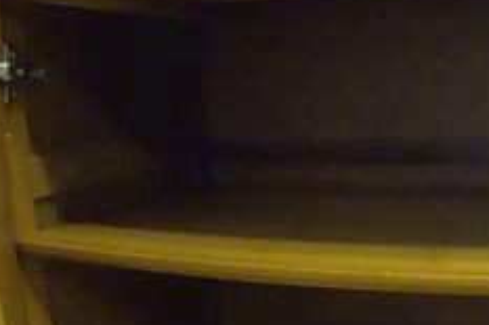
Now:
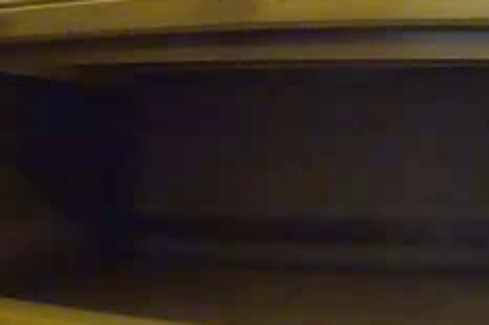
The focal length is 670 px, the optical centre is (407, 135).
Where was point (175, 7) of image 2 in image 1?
out of view
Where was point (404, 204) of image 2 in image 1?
[470, 127]
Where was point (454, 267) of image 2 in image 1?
out of view
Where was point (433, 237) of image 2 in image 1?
out of view
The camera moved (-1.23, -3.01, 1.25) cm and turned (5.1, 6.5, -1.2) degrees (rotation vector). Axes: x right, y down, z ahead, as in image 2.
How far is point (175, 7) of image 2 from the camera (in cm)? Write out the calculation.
In image 1: out of view, so can't triangulate
Estimated depth ≈ 38.6 cm
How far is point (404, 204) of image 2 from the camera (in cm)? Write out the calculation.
In image 1: (470, 127)
Lens distortion: too large to triangulate
Estimated depth ≈ 75.7 cm
